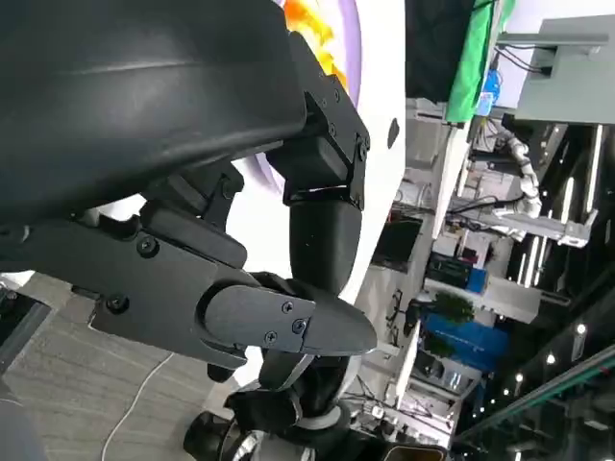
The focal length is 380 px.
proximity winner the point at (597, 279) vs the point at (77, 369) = the point at (77, 369)
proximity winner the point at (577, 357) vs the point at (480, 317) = the point at (577, 357)
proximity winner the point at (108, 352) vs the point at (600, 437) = the point at (108, 352)
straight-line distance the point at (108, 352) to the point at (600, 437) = 4.20 m
